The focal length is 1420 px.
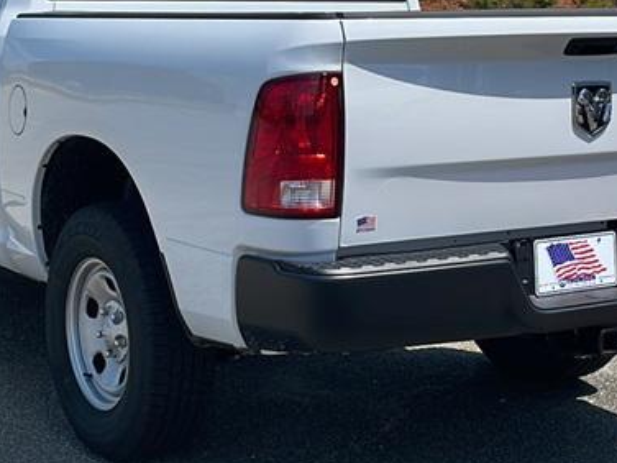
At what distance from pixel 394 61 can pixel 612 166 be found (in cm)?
90

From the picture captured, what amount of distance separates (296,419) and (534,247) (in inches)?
53.7

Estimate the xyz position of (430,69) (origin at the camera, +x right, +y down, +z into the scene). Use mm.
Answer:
(336, -444, 3898)

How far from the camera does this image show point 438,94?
3.93 meters

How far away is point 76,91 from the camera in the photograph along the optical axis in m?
4.56

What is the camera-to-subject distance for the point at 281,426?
5.09m

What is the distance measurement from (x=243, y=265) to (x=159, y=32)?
32.7 inches

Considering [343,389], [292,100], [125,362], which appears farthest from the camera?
[343,389]

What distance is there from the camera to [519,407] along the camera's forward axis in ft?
17.6

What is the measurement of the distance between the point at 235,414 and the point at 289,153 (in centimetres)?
169

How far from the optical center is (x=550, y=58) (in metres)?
4.11

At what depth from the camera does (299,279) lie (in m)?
3.76

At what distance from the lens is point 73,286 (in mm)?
4767

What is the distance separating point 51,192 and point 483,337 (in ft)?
5.64

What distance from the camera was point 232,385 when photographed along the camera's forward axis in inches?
220

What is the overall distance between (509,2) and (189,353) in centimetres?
3323

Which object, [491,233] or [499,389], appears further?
[499,389]

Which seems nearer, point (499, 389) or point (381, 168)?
point (381, 168)

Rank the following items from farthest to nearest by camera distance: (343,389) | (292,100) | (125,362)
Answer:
(343,389)
(125,362)
(292,100)

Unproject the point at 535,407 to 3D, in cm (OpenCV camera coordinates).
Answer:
(85, 66, 538)

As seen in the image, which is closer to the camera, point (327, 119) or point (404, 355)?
point (327, 119)

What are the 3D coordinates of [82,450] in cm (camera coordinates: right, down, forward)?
(-75, 73, 476)

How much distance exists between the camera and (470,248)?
4.04m
